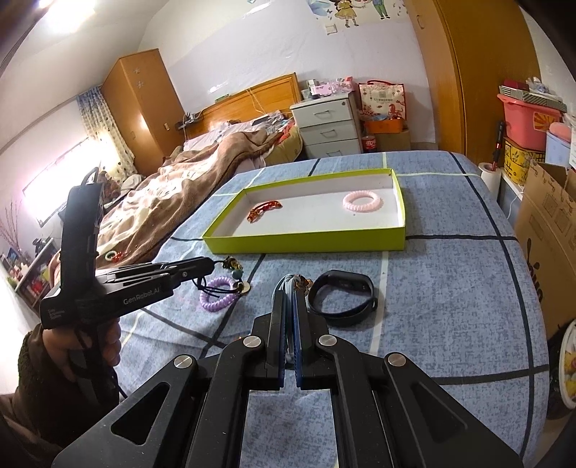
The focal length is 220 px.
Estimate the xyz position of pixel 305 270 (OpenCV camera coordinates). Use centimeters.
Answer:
(2.1, 3.2, 24.9)

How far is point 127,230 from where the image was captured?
2.514 feet

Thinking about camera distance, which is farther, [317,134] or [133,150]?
[133,150]

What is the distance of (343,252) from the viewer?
25.2 centimetres

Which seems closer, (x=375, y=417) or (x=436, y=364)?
(x=375, y=417)

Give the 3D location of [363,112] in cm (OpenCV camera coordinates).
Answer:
(56.9, -95.8, 136.9)

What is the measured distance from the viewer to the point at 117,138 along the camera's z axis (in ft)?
6.44

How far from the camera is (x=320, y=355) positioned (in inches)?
2.90

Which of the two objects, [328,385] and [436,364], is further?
[436,364]

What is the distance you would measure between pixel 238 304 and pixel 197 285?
0.07m

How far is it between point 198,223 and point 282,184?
0.20 metres

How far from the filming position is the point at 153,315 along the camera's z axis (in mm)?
265

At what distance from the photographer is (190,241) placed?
39.1 cm

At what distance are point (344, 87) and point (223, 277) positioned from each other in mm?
1635

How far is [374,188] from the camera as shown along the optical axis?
331 millimetres

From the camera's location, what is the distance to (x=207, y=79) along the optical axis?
174.4 centimetres

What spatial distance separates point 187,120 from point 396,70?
211.9cm

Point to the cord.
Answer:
(216, 291)
